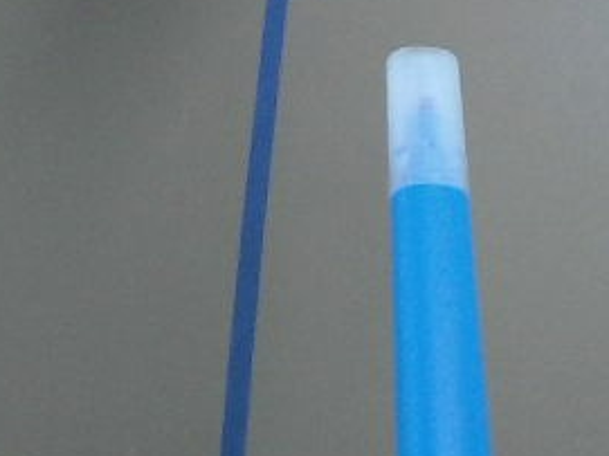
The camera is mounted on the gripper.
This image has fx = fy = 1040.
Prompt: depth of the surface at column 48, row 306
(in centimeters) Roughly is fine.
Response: Approx. 36 centimeters.

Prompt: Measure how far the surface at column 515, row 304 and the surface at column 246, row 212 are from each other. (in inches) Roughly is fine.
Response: Approx. 4 inches.

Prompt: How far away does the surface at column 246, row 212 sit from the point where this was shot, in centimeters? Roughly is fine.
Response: Approx. 37 centimeters.

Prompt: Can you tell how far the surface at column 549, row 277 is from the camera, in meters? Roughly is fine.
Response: Approx. 0.36 meters.

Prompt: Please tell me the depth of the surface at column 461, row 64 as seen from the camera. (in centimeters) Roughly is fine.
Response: Approx. 40 centimeters.

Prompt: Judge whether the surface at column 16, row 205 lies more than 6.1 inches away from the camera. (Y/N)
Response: Y.

